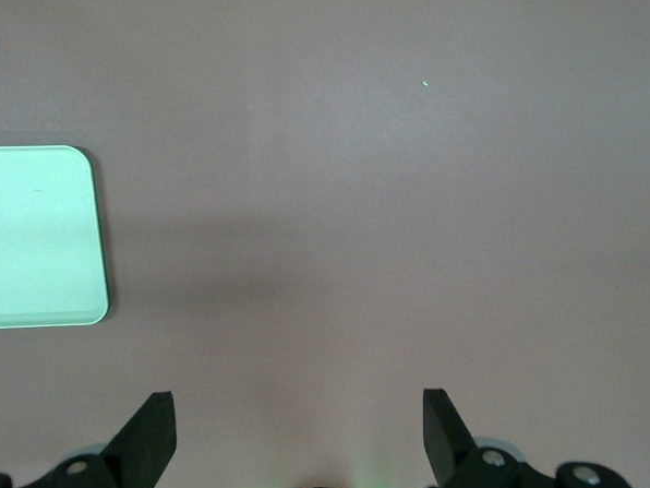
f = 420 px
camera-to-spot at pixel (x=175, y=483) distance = 70.9 cm.
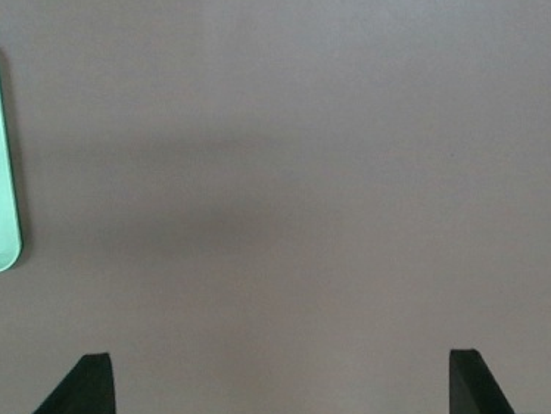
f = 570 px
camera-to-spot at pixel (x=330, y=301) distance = 68.8 cm.
